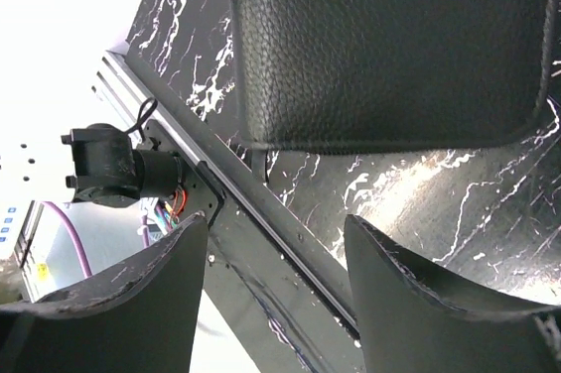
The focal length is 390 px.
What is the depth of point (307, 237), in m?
0.399
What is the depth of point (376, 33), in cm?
12.4
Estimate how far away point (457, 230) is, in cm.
30.7
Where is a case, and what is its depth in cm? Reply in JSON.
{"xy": [393, 41], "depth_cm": 12.4}
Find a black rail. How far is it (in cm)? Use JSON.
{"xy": [282, 248], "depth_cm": 42.0}
